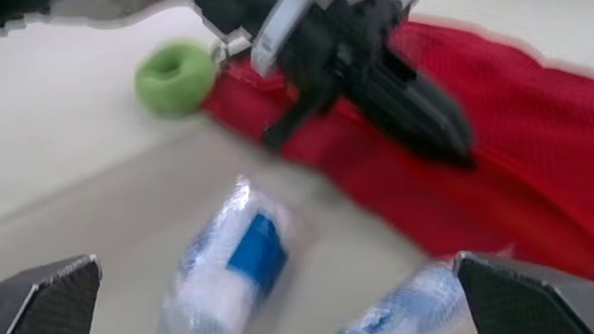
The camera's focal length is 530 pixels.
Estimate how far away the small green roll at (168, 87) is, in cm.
37.9
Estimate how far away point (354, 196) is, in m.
0.266
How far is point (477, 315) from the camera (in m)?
0.094
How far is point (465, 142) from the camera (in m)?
0.255
